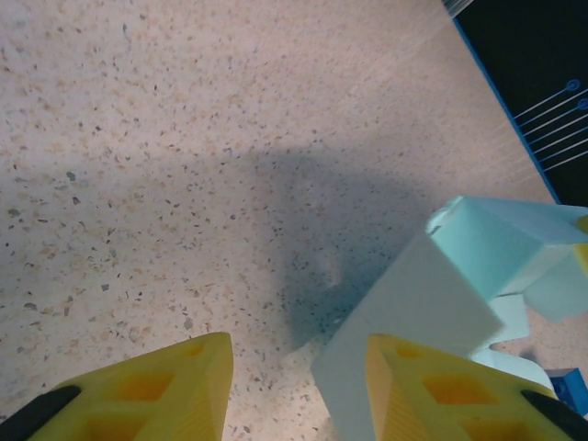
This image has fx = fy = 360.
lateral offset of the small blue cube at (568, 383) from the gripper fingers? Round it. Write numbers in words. right by nine inches
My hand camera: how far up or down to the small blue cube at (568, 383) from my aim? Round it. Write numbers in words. down by seven inches
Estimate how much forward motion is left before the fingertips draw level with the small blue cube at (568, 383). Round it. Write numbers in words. five inches
